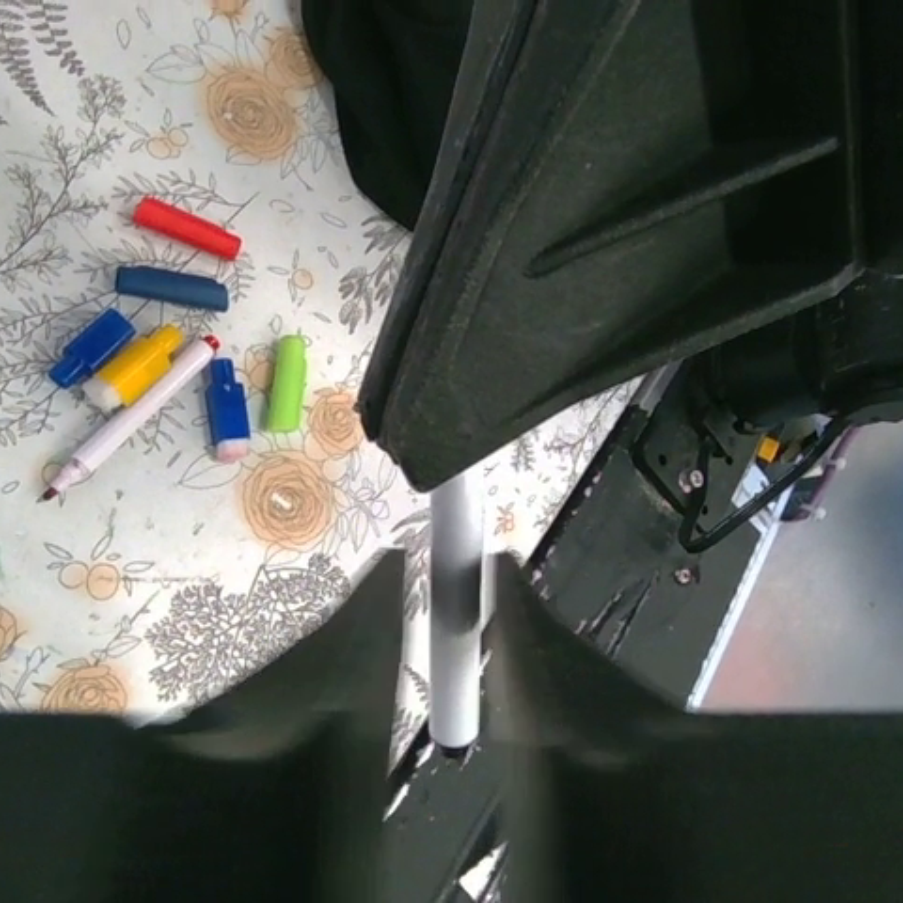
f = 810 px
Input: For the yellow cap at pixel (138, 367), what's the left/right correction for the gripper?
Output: Approximately 11.5 cm to the left.
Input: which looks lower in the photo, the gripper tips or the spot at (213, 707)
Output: In the photo, the spot at (213, 707) appears lower than the gripper tips.
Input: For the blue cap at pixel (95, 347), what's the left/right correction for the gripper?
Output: Approximately 13.0 cm to the left.
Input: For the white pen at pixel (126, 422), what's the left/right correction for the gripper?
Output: Approximately 12.0 cm to the left.
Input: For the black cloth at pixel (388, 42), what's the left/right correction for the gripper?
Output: Approximately 3.1 cm to the left.
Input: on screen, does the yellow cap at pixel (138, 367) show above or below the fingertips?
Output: The yellow cap at pixel (138, 367) appears above the fingertips in the photo.
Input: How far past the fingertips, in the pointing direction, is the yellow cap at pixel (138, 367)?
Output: That'd be 13.4 cm.
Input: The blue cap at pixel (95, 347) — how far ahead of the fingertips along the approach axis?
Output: Close to 13.7 cm.
